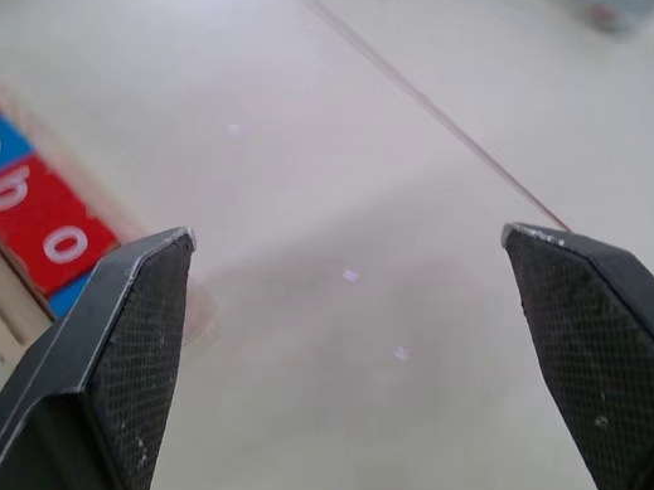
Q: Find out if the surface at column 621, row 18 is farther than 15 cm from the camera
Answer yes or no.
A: Yes
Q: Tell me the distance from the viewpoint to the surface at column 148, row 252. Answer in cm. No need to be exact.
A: 8 cm
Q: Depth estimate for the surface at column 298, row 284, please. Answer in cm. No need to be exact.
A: 18 cm
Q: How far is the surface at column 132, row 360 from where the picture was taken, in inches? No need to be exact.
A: 3 in
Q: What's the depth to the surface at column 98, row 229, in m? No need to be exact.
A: 0.18 m
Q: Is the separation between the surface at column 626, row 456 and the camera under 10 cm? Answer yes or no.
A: Yes
